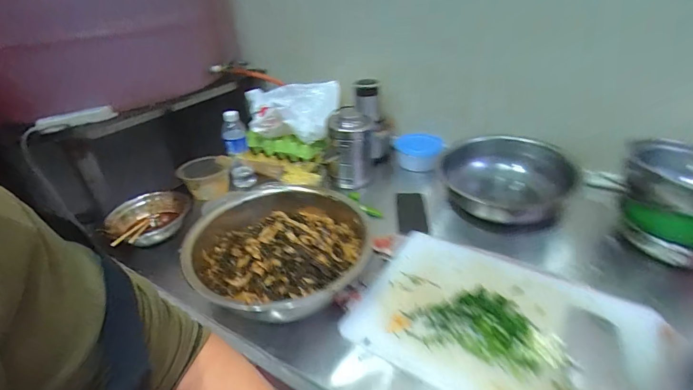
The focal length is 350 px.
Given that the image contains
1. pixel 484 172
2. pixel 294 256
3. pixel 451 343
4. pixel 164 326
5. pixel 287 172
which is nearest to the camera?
pixel 164 326

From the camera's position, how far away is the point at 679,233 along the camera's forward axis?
665 mm

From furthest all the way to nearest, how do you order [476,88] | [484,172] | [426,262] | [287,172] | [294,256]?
[287,172] > [484,172] > [476,88] > [426,262] > [294,256]

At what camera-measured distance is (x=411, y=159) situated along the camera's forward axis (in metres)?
1.125

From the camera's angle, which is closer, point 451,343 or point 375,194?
point 451,343

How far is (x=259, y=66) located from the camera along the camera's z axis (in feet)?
4.576

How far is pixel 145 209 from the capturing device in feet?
3.124

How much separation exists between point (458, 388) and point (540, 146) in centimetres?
66.4

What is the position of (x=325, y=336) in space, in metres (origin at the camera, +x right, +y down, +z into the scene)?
(-0.037, 0.252, 0.631)

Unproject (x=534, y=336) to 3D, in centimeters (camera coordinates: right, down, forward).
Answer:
(30.4, 22.9, 57.0)

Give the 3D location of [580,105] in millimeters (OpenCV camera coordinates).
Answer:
(674, -257, 1016)

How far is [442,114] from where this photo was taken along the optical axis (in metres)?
1.036

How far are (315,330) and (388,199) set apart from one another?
0.504 metres

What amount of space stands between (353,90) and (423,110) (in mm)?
252

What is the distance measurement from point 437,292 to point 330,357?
0.232m

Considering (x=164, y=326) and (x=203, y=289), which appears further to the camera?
(x=203, y=289)

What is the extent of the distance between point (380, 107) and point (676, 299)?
2.773 ft

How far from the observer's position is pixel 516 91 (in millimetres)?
930

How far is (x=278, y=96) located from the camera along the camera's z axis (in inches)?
53.60

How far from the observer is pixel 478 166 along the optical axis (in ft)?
3.330

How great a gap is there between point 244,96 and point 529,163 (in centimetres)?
100.3

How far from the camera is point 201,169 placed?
1204 mm

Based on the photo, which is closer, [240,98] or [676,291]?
[676,291]
